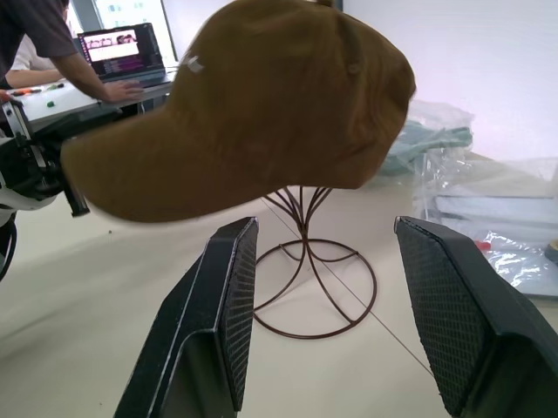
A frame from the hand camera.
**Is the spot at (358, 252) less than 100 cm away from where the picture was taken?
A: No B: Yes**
B

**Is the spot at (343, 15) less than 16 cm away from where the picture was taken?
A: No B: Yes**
A

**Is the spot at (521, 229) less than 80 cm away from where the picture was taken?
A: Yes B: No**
A

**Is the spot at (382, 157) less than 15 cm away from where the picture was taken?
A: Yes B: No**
B

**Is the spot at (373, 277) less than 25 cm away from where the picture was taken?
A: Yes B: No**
B

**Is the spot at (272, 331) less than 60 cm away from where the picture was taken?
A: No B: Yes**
B

